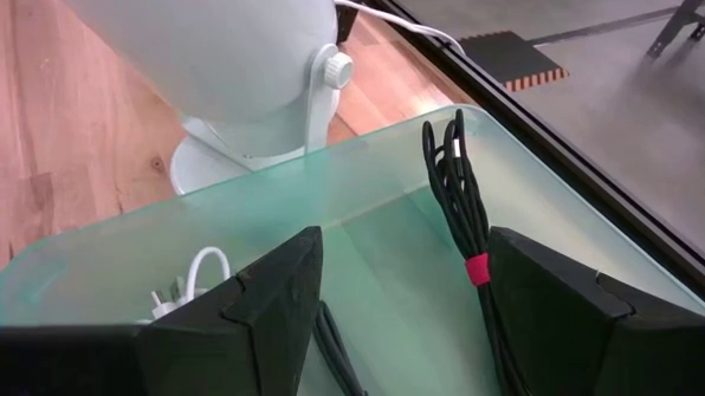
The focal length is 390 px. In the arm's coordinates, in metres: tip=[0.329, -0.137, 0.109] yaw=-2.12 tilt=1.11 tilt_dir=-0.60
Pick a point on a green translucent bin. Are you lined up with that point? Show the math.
Green translucent bin: pixel (398, 291)
Spot straight below the gripper: (374, 377)
Error right in the image ≈ 0.014 m
Error up in the image ≈ 0.050 m
Image right, in the arm's axes = (cos(yaw), sin(yaw)) = (cos(-2.12), sin(-2.12)) = (-0.522, -0.853)
Image up, in the arm's axes = (-sin(yaw), cos(yaw)) = (0.853, -0.522)
Move = error right × image right + error up × image up = 0.014 × (-0.522, -0.853) + 0.050 × (0.853, -0.522) = (0.035, -0.038) m
Goal = tip + move = (0.329, -0.137) + (0.035, -0.038) = (0.364, -0.175) m
Distance to move = √(0.035² + (-0.038)²) = 0.052 m
Lined up (within 0.02 m)? 0.052 ≥ 0.02, so no
